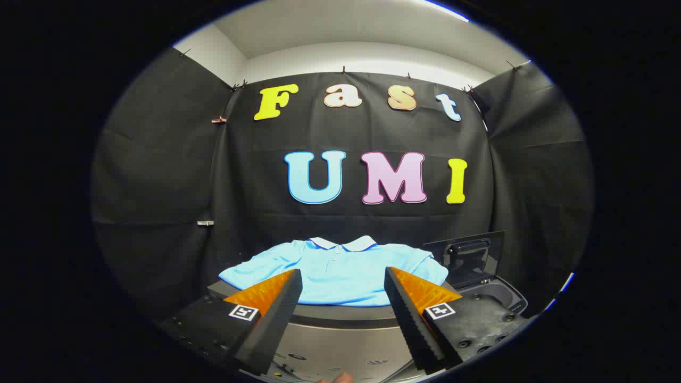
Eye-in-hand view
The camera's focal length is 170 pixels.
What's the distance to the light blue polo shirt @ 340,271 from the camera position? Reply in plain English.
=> 29 centimeters.
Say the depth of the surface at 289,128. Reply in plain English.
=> Close to 90 centimeters.
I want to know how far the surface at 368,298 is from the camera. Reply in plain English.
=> Maybe 20 centimeters.
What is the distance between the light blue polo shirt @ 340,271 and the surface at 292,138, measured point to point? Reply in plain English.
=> approx 87 centimeters
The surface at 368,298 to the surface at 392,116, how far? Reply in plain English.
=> Looks like 105 centimeters.
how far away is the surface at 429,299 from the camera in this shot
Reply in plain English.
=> I'd estimate 8 centimeters.
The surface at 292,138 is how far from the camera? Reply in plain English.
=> About 91 centimeters.
